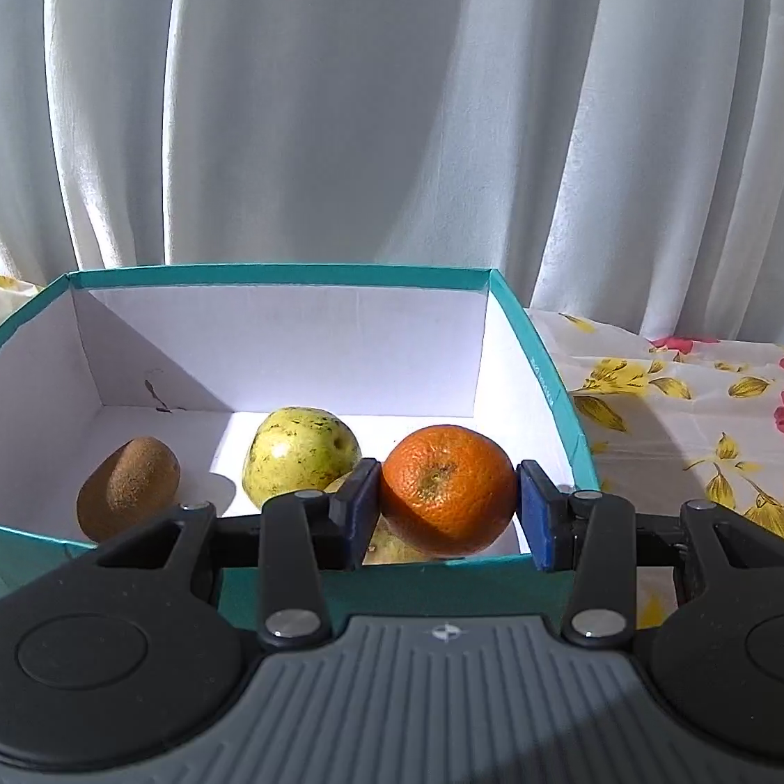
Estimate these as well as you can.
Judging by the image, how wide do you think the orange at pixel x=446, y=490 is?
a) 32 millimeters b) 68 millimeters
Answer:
a) 32 millimeters
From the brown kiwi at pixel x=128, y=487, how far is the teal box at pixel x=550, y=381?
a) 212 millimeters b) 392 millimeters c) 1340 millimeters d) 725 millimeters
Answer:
a) 212 millimeters
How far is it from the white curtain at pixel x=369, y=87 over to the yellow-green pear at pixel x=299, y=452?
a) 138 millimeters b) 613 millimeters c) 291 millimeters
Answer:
c) 291 millimeters
